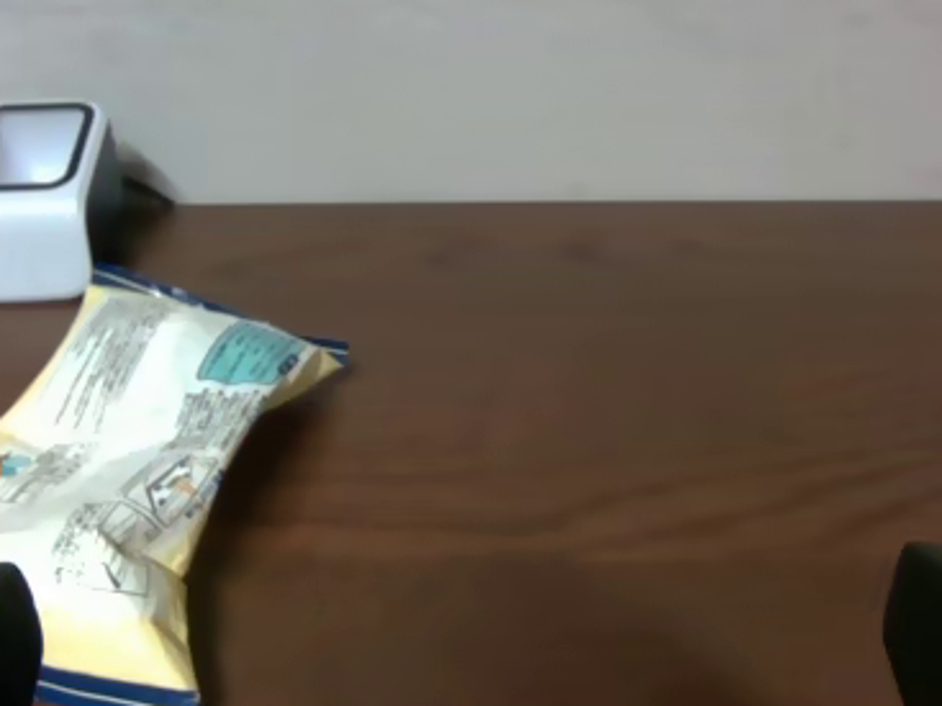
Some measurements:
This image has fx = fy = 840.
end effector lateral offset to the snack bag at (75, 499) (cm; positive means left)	13
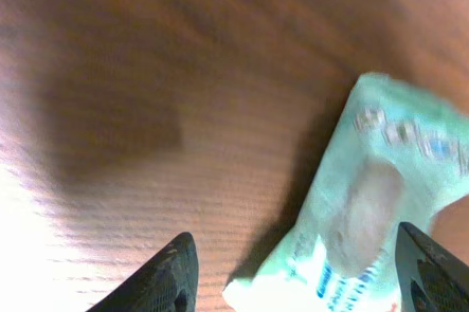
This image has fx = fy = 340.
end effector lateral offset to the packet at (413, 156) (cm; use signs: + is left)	-5
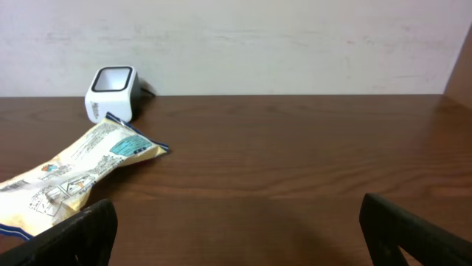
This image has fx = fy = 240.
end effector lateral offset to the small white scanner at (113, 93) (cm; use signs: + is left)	24
